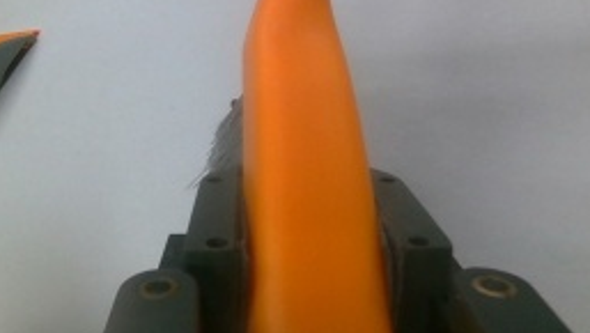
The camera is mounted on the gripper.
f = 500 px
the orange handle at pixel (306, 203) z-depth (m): 0.082
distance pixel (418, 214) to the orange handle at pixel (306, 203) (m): 0.019
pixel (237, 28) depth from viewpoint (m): 0.210
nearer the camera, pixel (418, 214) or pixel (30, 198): pixel (418, 214)
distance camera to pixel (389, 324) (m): 0.075
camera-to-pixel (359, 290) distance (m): 0.076
